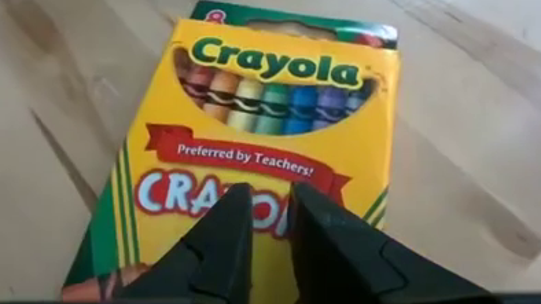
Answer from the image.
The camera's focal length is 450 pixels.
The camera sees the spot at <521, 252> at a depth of twelve centimetres.
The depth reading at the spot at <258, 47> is fourteen centimetres.
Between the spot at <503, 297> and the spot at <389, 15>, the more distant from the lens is the spot at <389, 15>.
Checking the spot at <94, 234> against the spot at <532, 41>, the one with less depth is the spot at <94, 234>.
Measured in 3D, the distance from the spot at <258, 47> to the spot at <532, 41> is nine centimetres.
